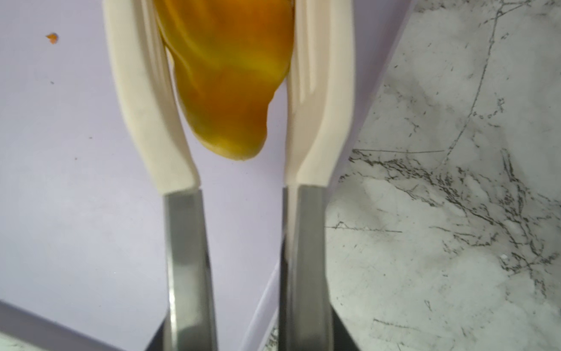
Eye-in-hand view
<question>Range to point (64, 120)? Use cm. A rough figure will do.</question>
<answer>15 cm</answer>
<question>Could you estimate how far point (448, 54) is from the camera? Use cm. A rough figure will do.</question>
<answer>18 cm</answer>
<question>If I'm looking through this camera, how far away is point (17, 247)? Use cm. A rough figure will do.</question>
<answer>16 cm</answer>
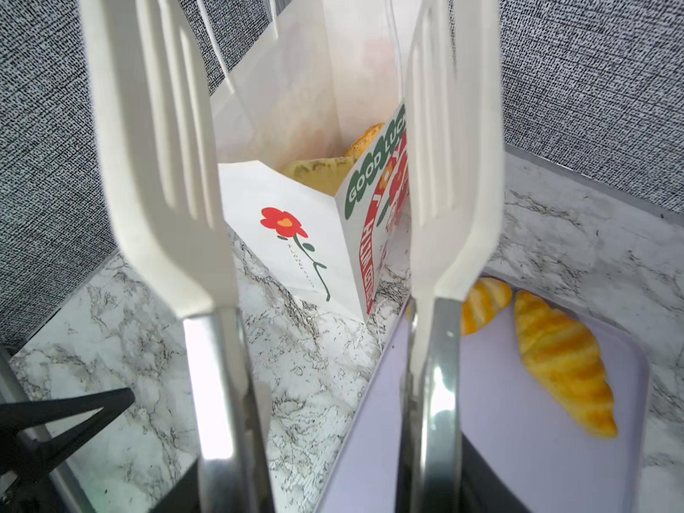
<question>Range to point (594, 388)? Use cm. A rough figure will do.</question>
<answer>30 cm</answer>
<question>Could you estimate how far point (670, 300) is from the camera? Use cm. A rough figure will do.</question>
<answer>36 cm</answer>
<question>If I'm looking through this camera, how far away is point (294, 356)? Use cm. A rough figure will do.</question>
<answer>38 cm</answer>
